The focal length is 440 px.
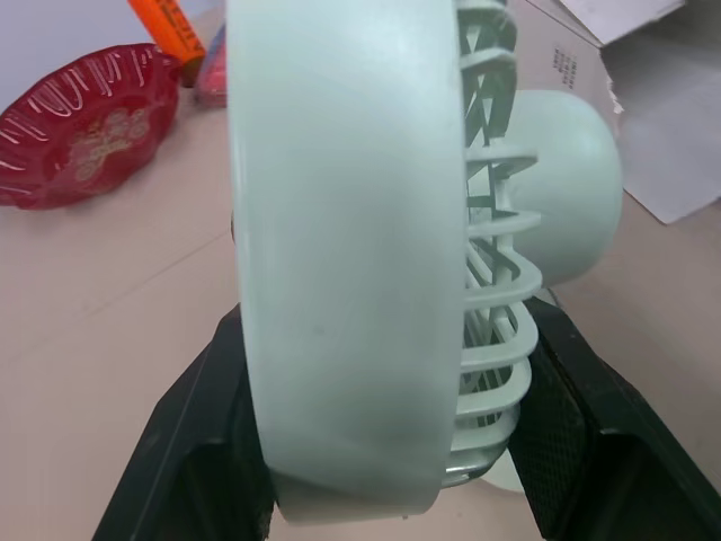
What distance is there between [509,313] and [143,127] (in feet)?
1.42

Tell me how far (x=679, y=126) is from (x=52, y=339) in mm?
497

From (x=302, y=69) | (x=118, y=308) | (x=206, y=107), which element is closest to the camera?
(x=302, y=69)

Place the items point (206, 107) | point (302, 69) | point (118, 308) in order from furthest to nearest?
1. point (206, 107)
2. point (118, 308)
3. point (302, 69)

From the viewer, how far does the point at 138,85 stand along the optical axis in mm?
493

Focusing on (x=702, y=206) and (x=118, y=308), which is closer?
(x=702, y=206)

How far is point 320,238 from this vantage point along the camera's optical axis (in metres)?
0.06

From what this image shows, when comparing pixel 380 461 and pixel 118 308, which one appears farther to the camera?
pixel 118 308

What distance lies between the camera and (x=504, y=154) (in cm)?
6.5

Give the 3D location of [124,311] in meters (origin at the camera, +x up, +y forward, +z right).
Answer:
(-0.033, 0.346, -0.185)

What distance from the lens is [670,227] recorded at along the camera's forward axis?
0.27m

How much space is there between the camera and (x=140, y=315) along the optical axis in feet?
1.12

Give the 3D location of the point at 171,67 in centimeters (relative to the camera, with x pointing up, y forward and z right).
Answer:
(20.9, 45.3, -19.4)

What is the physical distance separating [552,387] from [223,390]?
1.86 inches

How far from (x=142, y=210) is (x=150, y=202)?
1.0 cm

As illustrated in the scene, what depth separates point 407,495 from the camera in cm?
6.4

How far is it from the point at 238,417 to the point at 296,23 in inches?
2.08

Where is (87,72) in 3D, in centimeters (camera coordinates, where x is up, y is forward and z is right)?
(22.5, 49.9, -31.0)

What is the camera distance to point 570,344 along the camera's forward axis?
6.8 cm

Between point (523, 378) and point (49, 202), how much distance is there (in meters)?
0.46

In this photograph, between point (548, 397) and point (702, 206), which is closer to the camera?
point (548, 397)

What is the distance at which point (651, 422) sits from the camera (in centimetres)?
6.1

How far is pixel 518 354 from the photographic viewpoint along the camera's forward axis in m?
0.06
